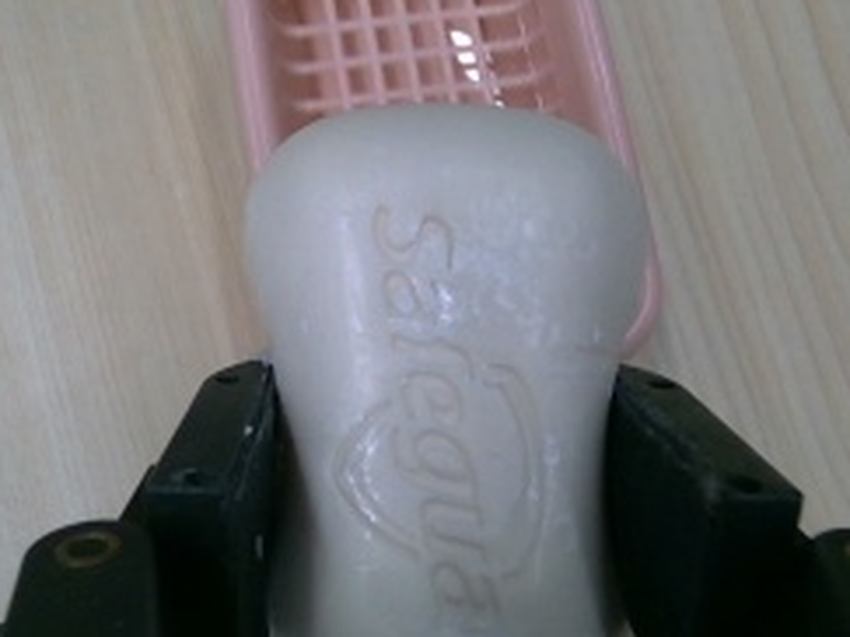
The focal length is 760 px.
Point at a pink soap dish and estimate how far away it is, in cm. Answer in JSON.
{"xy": [610, 99], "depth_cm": 16.8}
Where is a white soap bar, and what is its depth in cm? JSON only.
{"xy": [445, 376], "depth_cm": 6.8}
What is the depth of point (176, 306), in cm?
18.8
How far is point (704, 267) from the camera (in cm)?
19.9
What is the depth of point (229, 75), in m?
0.197
